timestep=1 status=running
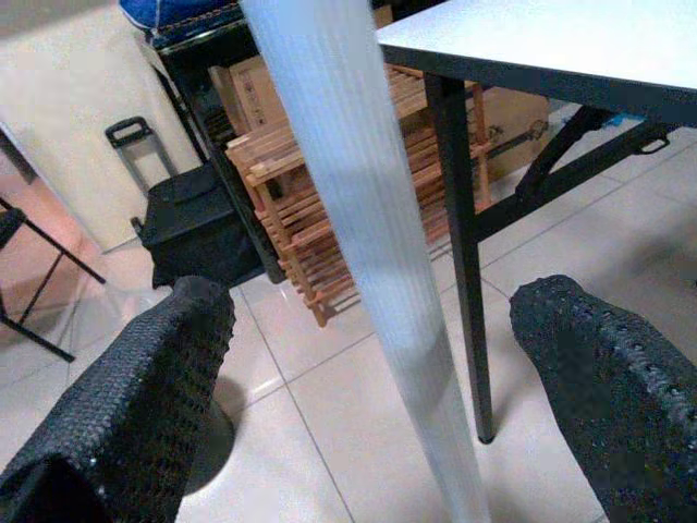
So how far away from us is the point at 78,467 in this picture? Approximately 54 mm.
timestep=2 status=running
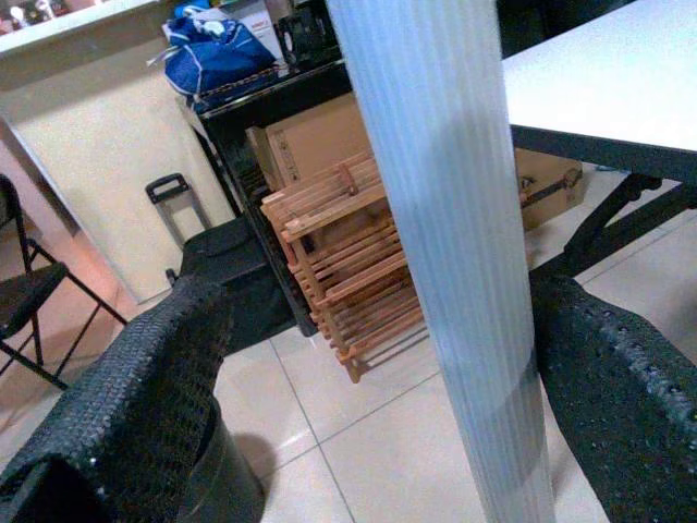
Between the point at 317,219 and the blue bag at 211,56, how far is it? I'd say 618 mm.
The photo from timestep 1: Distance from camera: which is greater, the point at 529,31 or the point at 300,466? The point at 300,466.
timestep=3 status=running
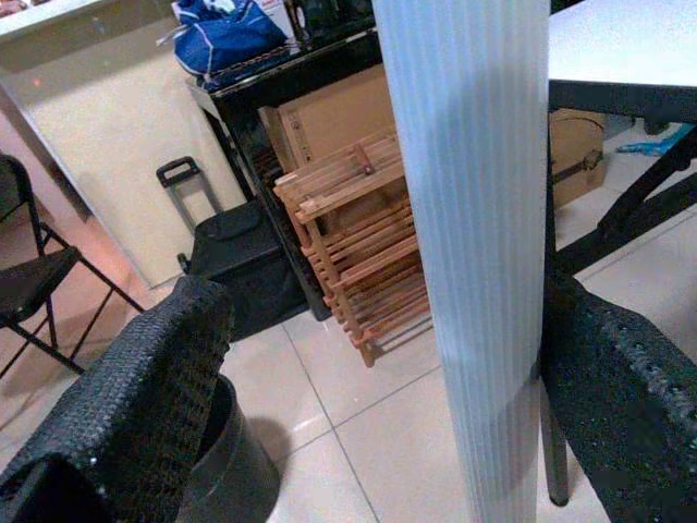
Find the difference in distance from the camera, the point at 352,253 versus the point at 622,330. The gap is 972 mm.
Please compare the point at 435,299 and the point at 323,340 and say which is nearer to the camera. Pretty sure it's the point at 435,299.
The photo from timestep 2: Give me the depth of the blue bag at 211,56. 1164 mm.
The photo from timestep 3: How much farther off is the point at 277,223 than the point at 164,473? It's 1043 mm deeper.
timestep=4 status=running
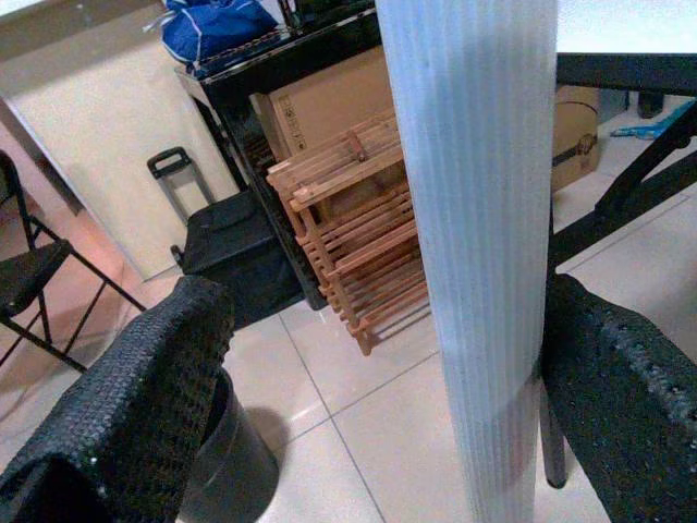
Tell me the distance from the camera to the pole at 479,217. About 66 mm from the camera.
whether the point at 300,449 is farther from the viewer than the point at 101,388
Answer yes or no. Yes
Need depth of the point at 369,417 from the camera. The camera is 929 mm from the point at 369,417.
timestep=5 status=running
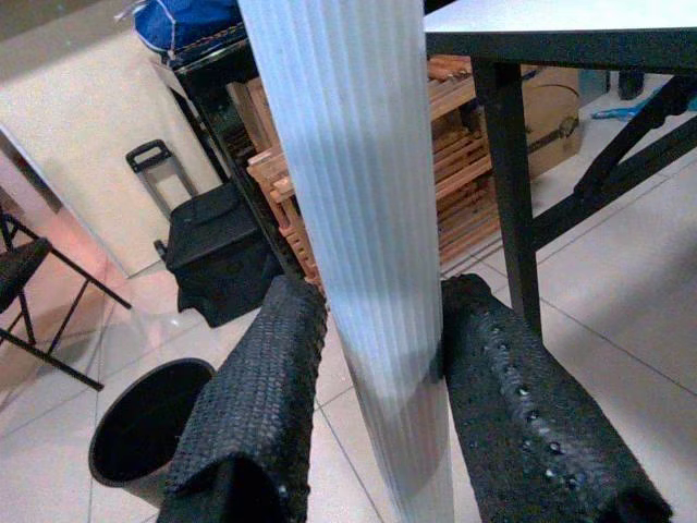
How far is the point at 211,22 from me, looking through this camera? It's 1128 mm away.
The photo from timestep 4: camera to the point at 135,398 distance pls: The camera is 60 mm from the point at 135,398.
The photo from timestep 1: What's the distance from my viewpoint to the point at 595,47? Somewhere near 257 mm.
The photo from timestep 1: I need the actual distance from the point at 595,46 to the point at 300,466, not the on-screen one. It comes to 845 mm.
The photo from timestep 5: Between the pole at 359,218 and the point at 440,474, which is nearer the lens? The pole at 359,218, by the look of it.
